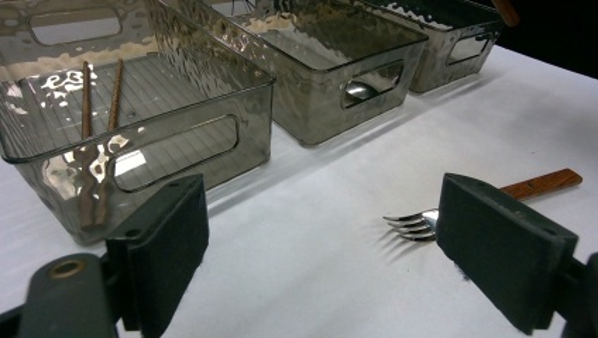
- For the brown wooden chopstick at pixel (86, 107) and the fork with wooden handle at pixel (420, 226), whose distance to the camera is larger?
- The brown wooden chopstick
